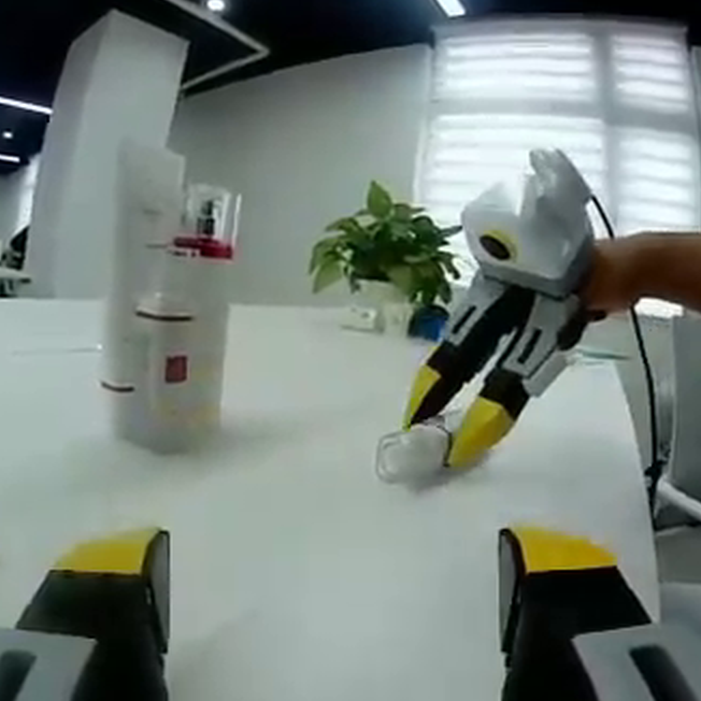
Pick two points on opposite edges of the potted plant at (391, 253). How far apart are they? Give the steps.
True size ≈ 27.7 cm
Endpoints: (366, 300), (417, 207)
Apparent size = √((417 − 366)² + (300 − 207)²) = 106 px
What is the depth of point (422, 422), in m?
0.28
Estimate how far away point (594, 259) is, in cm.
27.6
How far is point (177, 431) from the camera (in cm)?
25.4
